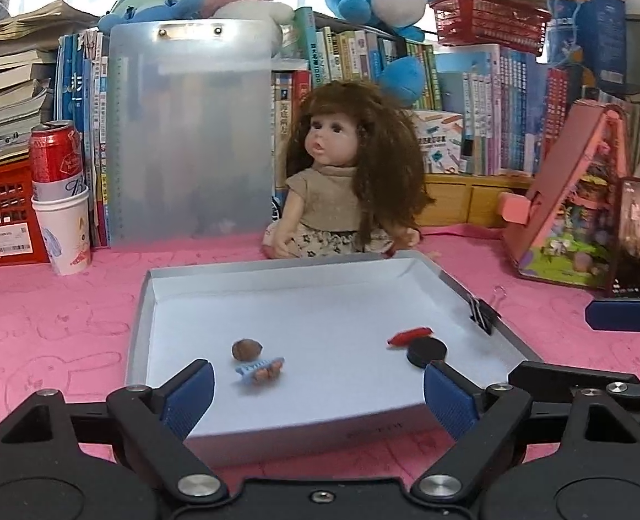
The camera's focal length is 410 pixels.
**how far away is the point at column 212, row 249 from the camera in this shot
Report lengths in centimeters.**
From the viewpoint of this photo, the point at column 212, row 249 is 53.0 cm away.

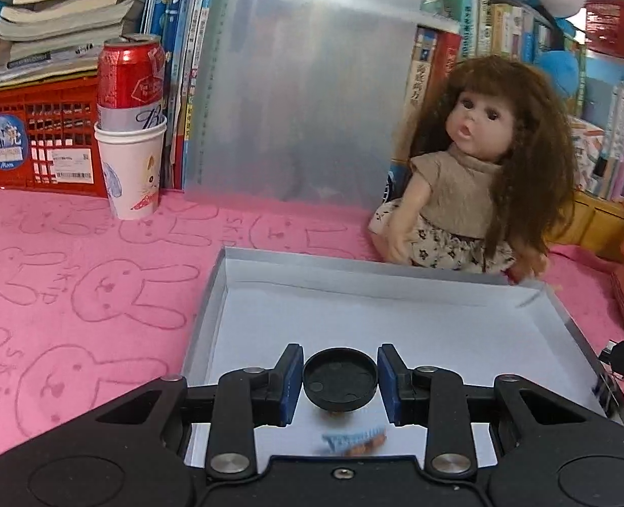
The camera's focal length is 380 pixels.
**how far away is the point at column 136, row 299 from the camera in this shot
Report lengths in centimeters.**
From the viewpoint of this photo, the point at column 136, row 299 is 27.2 cm away.

